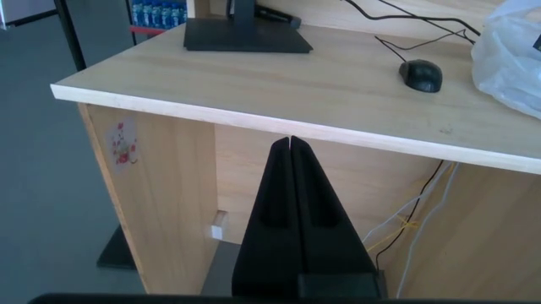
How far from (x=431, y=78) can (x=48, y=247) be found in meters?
1.519

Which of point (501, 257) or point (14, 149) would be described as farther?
point (14, 149)

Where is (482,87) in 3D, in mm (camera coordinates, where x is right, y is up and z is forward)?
(321, 109, 405)

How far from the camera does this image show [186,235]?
2.557 feet

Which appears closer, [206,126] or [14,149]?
[206,126]

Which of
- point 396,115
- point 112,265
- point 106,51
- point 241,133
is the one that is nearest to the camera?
point 396,115

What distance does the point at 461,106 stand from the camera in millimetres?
374

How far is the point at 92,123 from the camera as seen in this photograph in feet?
1.157

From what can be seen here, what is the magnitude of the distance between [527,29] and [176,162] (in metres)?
0.666

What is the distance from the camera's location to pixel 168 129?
0.557 meters

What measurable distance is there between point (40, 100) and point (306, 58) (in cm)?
225.9

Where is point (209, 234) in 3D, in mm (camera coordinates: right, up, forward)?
(-214, -277, 1036)

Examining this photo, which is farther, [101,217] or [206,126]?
[101,217]

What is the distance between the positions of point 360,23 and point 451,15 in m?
0.208

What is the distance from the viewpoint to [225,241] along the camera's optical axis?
1238mm

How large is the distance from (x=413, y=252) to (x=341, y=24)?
788 millimetres

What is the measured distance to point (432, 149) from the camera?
29.4cm

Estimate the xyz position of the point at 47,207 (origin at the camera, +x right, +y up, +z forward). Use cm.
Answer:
(-106.8, -22.7, 135.4)

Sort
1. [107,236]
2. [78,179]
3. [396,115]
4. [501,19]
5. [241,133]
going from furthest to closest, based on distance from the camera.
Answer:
1. [78,179]
2. [107,236]
3. [241,133]
4. [501,19]
5. [396,115]

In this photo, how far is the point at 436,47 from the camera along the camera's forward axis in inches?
23.45

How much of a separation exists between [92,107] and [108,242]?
42.41 inches

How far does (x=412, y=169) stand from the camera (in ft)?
2.869

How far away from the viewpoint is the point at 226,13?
59.6 centimetres
